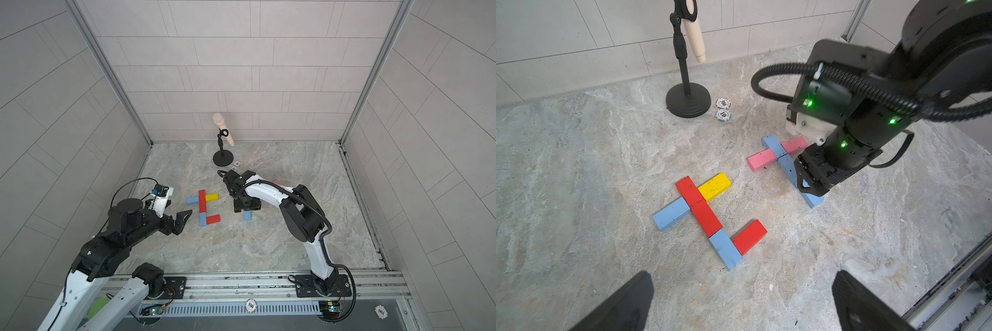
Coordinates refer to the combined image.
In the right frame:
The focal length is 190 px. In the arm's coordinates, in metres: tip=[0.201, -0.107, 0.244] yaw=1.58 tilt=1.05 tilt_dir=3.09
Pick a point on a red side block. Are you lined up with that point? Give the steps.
Red side block: pixel (750, 236)
Going straight down, the gripper lands at: (729, 293)
Error right in the picture ≈ 0.035 m
Error up in the picture ≈ 0.078 m
Picture right, in the arm's axes = (cos(yaw), sin(yaw)) = (cos(1.58), sin(1.58)) = (-0.009, 1.000)
Picture up, in the arm's axes = (-sin(yaw), cos(yaw)) = (-1.000, -0.009)
Move = error right × picture right + error up × picture up = 0.035 × (-0.009, 1.000) + 0.078 × (-1.000, -0.009) = (-0.078, 0.034) m
Goal = tip + move = (0.201, -0.107) + (-0.078, 0.034) = (0.123, -0.073) m
Distance to move = √((-0.078)² + 0.034²) = 0.085 m
Lined up (within 0.02 m)? 0.085 ≥ 0.02, so no
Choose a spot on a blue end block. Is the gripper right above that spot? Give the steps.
Blue end block: pixel (725, 248)
Going straight down, the gripper lands at: (729, 293)
Error right in the picture ≈ -0.009 m
Error up in the picture ≈ 0.060 m
Picture right, in the arm's axes = (cos(yaw), sin(yaw)) = (cos(1.58), sin(1.58)) = (-0.009, 1.000)
Picture up, in the arm's axes = (-sin(yaw), cos(yaw)) = (-1.000, -0.009)
Move = error right × picture right + error up × picture up = -0.009 × (-0.009, 1.000) + 0.060 × (-1.000, -0.009) = (-0.060, -0.010) m
Goal = tip + move = (0.201, -0.107) + (-0.060, -0.010) = (0.141, -0.117) m
Distance to move = √((-0.060)² + (-0.010)²) = 0.061 m
Lined up (within 0.02 m)? 0.061 ≥ 0.02, so no
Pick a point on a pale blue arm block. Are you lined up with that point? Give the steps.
Pale blue arm block: pixel (672, 215)
Going straight down, the gripper lands at: (729, 293)
Error right in the picture ≈ -0.104 m
Error up in the picture ≈ 0.110 m
Picture right, in the arm's axes = (cos(yaw), sin(yaw)) = (cos(1.58), sin(1.58)) = (-0.009, 1.000)
Picture up, in the arm's axes = (-sin(yaw), cos(yaw)) = (-1.000, -0.009)
Move = error right × picture right + error up × picture up = -0.104 × (-0.009, 1.000) + 0.110 × (-1.000, -0.009) = (-0.109, -0.105) m
Goal = tip + move = (0.201, -0.107) + (-0.109, -0.105) = (0.092, -0.212) m
Distance to move = √((-0.109)² + (-0.105)²) = 0.151 m
Lined up (within 0.02 m)? 0.151 ≥ 0.02, so no
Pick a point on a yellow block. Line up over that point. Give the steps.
Yellow block: pixel (715, 186)
Going straight down, the gripper lands at: (729, 293)
Error right in the picture ≈ -0.033 m
Error up in the picture ≈ 0.166 m
Picture right, in the arm's axes = (cos(yaw), sin(yaw)) = (cos(1.58), sin(1.58)) = (-0.009, 1.000)
Picture up, in the arm's axes = (-sin(yaw), cos(yaw)) = (-1.000, -0.009)
Move = error right × picture right + error up × picture up = -0.033 × (-0.009, 1.000) + 0.166 × (-1.000, -0.009) = (-0.166, -0.034) m
Goal = tip + move = (0.201, -0.107) + (-0.166, -0.034) = (0.035, -0.141) m
Distance to move = √((-0.166)² + (-0.034)²) = 0.169 m
Lined up before the move (within 0.02 m)? 0.169 ≥ 0.02, so no
